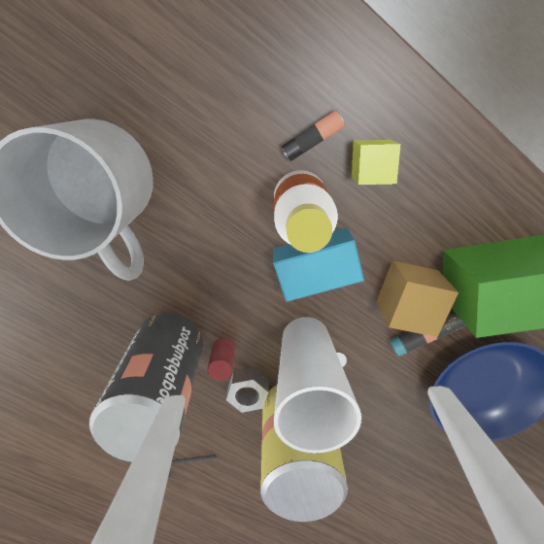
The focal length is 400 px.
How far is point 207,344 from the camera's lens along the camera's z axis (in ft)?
1.335

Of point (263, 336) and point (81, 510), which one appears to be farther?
point (81, 510)

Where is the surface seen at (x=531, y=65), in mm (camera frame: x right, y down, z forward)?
(567, -450, 875)

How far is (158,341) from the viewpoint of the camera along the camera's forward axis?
343mm

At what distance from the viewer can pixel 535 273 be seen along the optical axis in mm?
301

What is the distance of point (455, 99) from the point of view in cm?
31.3

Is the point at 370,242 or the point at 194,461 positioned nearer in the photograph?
the point at 370,242

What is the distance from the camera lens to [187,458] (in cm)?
47.3

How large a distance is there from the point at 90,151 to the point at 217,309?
188 mm

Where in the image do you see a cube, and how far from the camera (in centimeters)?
(416, 298), 33.5 centimeters

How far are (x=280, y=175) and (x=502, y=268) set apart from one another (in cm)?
19.3

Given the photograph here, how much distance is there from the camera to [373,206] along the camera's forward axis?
1.142 ft

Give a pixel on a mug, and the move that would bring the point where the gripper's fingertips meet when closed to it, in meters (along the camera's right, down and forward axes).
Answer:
(75, 190), offset (-0.178, -0.113, 0.192)

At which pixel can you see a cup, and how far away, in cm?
(313,409), 34.8 cm

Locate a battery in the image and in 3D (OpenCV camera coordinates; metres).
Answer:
[313, 135], at (0.032, -0.106, 0.310)

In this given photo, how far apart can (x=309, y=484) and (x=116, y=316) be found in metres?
0.234

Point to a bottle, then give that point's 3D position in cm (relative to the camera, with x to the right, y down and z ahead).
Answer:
(304,211), at (2.1, -3.9, 25.6)

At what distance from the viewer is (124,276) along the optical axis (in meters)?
0.304

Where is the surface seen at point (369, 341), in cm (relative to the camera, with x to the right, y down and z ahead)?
(9.9, 7.0, 40.6)

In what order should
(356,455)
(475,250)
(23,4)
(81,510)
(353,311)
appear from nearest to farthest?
(23,4)
(475,250)
(353,311)
(356,455)
(81,510)

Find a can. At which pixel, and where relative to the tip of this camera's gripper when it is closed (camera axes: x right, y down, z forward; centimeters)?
(147, 383), offset (-10.5, 3.7, 15.1)

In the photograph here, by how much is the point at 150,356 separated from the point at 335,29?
0.287 m

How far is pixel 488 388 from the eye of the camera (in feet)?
1.398
